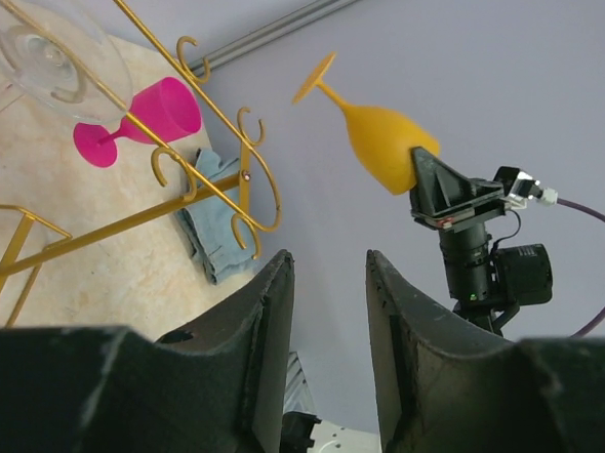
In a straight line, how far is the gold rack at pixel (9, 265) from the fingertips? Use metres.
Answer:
0.392
